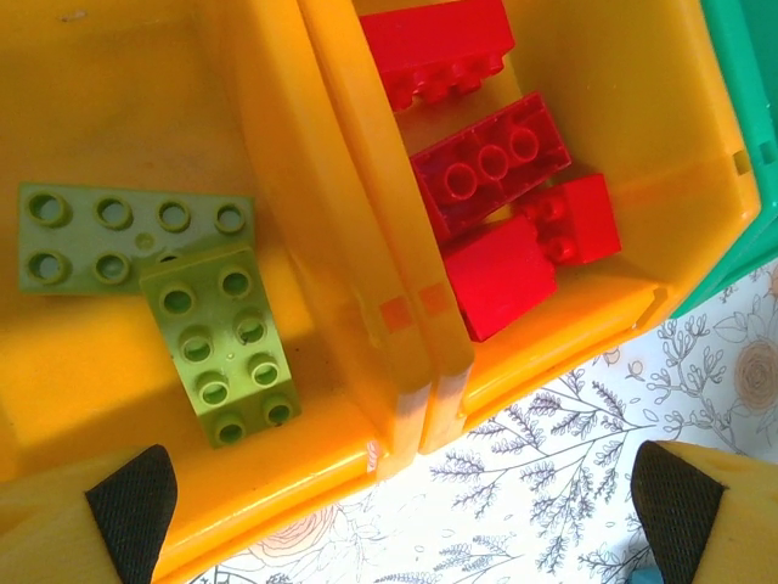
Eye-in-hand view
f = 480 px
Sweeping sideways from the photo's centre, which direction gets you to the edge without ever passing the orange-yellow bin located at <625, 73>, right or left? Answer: left
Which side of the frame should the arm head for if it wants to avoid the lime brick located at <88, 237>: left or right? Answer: right
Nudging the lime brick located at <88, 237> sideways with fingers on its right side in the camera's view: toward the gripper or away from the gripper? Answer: away from the gripper
